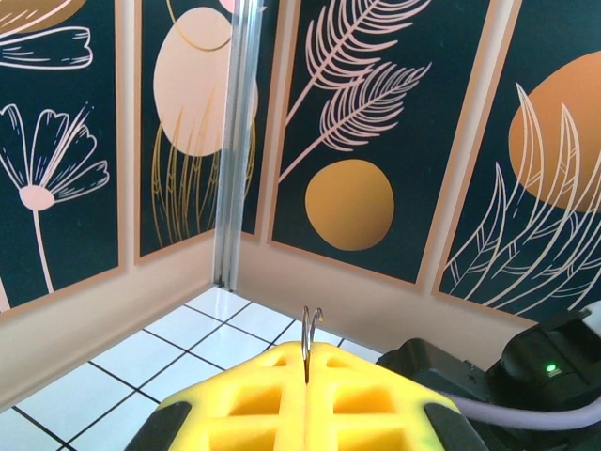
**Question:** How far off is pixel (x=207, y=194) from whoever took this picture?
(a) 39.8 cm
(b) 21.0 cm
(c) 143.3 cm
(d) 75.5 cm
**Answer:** (d) 75.5 cm

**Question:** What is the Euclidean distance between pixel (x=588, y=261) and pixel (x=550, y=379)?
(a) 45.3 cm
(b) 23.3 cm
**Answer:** (a) 45.3 cm

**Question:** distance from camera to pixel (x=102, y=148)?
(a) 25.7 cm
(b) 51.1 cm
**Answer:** (b) 51.1 cm

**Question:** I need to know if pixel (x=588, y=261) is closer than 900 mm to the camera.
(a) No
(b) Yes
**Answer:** (b) Yes

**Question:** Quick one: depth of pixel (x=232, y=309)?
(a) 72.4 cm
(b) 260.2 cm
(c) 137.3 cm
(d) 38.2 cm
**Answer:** (a) 72.4 cm

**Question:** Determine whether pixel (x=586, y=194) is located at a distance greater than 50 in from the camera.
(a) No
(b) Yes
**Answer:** (a) No

